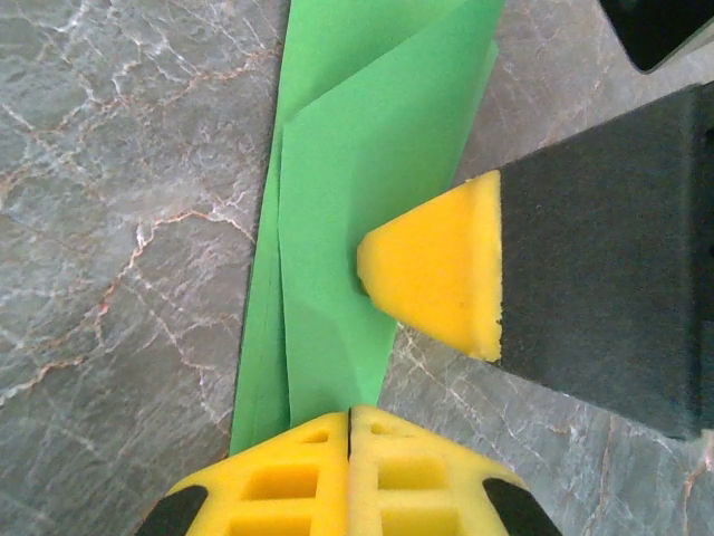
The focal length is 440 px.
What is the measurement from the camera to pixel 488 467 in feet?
0.218

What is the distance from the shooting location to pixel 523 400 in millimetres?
135

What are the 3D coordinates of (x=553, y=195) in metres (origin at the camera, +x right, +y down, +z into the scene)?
(0.035, -0.012, 0.075)

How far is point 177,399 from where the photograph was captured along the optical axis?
81 mm

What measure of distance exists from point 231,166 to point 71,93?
31mm

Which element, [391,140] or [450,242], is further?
[391,140]

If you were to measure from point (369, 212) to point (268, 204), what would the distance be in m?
0.027

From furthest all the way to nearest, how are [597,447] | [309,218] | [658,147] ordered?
[597,447]
[309,218]
[658,147]

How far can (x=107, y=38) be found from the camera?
8.6 centimetres

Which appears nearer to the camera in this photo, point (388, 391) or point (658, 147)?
point (658, 147)

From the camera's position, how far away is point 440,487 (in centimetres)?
7.0

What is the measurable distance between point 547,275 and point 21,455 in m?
0.089

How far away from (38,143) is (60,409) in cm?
4.6

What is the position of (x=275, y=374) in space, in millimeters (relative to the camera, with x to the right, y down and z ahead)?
(-16, 22, 92)

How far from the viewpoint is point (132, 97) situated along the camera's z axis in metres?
0.087

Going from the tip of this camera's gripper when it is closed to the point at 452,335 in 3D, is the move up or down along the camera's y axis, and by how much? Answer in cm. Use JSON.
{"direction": "up", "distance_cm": 2.2}

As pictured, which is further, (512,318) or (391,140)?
(391,140)

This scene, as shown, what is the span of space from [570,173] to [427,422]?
70 millimetres

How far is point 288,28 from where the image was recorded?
4.34 inches

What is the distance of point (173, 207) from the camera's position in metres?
0.087

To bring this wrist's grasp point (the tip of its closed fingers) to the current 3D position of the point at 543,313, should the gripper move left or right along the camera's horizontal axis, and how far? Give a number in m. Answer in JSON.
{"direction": "right", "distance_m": 0.032}

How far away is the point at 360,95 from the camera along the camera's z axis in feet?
0.374

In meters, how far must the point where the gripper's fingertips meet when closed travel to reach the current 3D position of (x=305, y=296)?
0.031

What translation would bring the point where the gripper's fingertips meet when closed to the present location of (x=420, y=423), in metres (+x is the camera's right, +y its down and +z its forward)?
(0.016, 0.004, 0.017)

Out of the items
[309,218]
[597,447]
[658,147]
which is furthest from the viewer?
[597,447]

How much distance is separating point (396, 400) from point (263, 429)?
0.035 m

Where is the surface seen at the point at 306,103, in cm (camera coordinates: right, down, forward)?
(-1.1, -4.1, 10.9)
